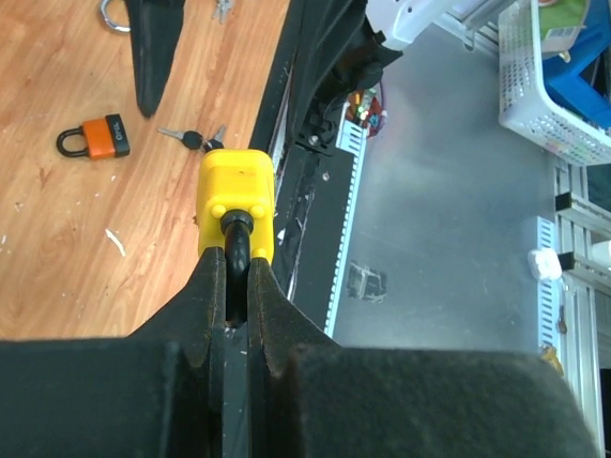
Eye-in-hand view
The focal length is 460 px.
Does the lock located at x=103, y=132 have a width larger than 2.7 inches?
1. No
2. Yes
1
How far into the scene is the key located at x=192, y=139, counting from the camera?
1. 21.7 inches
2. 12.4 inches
1
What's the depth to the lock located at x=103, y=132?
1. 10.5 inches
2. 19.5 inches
2
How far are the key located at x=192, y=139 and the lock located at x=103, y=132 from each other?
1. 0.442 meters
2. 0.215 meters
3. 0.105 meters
3
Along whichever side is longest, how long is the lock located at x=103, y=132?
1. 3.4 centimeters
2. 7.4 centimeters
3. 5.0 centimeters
2
